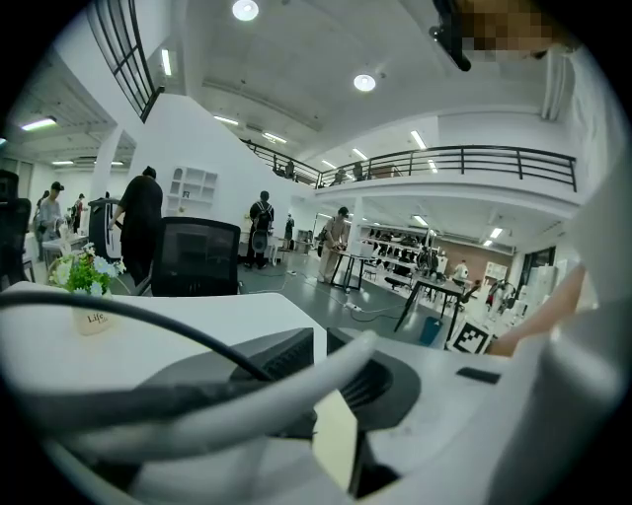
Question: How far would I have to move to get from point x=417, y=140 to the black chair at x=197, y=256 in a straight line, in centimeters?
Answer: Close to 731.3 cm.

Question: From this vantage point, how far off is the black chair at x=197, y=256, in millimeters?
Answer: 705 mm from the camera.

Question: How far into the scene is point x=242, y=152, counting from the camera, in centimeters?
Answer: Depth: 284.7 cm.

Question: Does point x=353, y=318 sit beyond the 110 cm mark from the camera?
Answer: yes

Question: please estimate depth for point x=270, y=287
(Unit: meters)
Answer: That's 2.343 m.

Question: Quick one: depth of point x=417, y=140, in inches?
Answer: Somewhere near 168.8 in.

